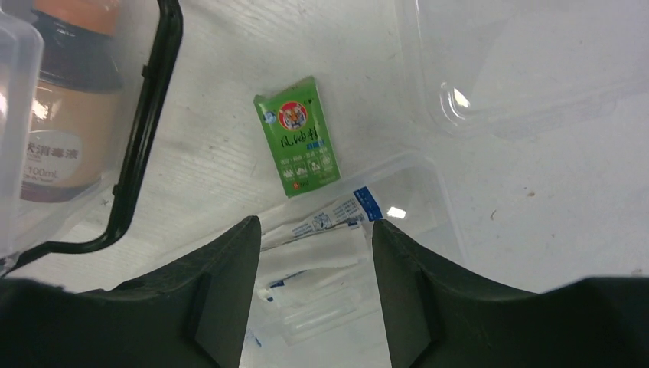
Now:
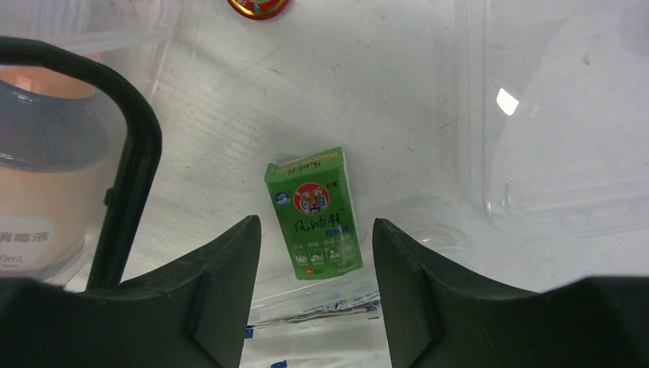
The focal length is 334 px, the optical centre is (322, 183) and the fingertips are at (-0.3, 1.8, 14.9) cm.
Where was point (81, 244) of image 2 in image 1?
[98, 178]
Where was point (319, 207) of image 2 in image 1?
[299, 122]
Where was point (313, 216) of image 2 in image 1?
[295, 131]
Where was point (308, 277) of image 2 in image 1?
[295, 192]
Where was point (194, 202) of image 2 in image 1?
[193, 141]
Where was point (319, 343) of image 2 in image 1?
[310, 259]
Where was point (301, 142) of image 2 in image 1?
[281, 77]
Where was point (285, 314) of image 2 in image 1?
[278, 236]
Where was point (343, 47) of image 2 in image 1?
out of view
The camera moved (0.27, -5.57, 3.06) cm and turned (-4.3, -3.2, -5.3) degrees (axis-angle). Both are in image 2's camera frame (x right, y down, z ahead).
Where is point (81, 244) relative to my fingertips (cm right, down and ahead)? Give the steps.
Same point in image 1: (98, 178)
Lens distortion: small
With the camera's turn undone = (98, 178) rotated by (4.3, 3.2, 5.3) degrees = (125, 134)
Disparity in y = 134 - 244 = -110 px
Pixels from centre = 134 - 183 = -49 px
Depth = (focal length * move down - pixels from centre * move ahead) / disparity = (334 * (-5.57) - (-49) * 3.06) / (-110) = (-1860.38 - (-149.94)) / (-110) = -1710.44 / (-110) = 15.5 cm
Right of the camera ≈ -11.4 cm
Down from the camera ≈ 2.9 cm
From the fingertips = (right, down, depth) - fingertips = (-11.4, 2.9, 15.5) - (-0.3, 1.8, 14.9) = (-11.1, 1.1, 0.6) cm
Between the fingers? no
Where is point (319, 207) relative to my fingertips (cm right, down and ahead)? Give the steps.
Same point in image 1: (299, 122)
Lens distortion: small
With the camera's turn undone = (299, 122) rotated by (4.3, 3.2, 5.3) degrees = (324, 95)
Disparity in y = 95 - 207 = -112 px
Pixels from centre = 95 - 183 = -88 px
Depth = (focal length * move down - pixels from centre * move ahead) / disparity = (334 * (-5.57) - (-88) * 3.06) / (-112) = (-1860.38 - (-269.28)) / (-112) = -1591.1 / (-112) = 14.2 cm
Right of the camera = (x - centre x) * depth / focal length = (319 - 322) * 14.2 / 334 = -0.1 cm
Down from the camera = (y - centre y) * depth / focal length = (207 - 183) * 14.2 / 334 = 1.0 cm
From the fingertips = (right, down, depth) - fingertips = (-0.1, 1.0, 14.2) - (-0.3, 1.8, 14.9) = (0.2, -0.8, -0.7) cm
Between the fingers? maybe
